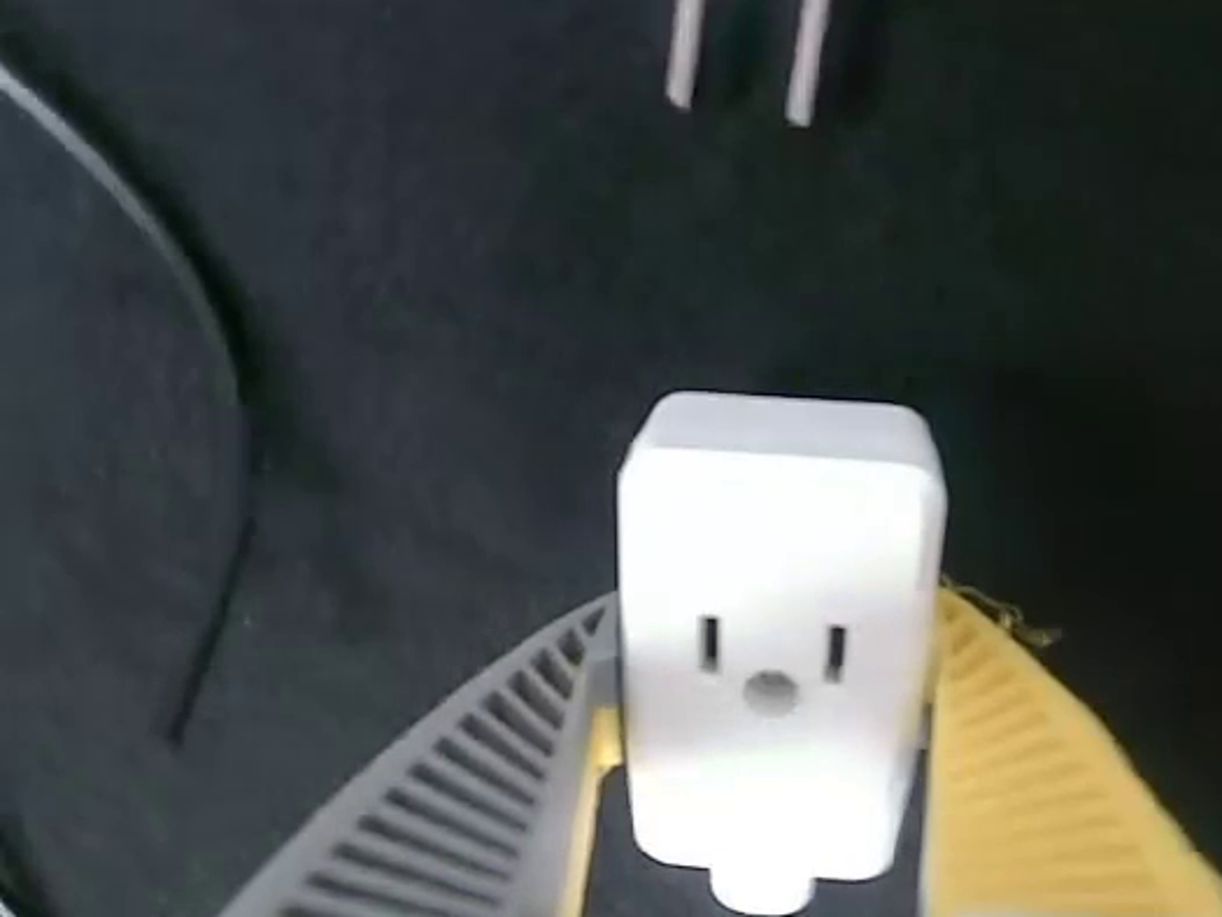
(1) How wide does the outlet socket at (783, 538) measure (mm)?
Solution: Somewhere near 32 mm.
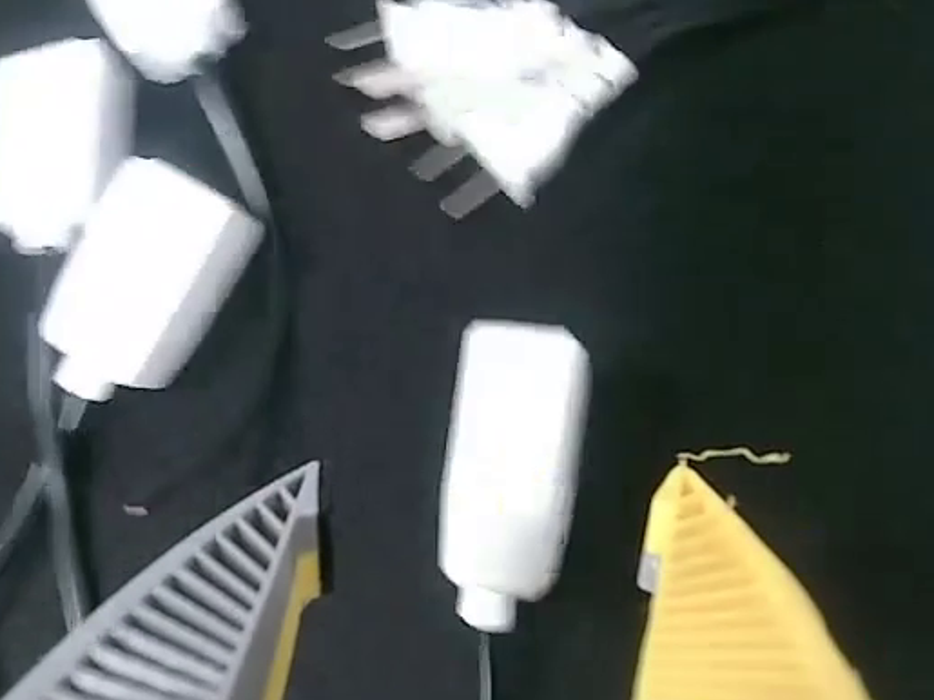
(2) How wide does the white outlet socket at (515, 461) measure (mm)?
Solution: Somewhere near 28 mm.
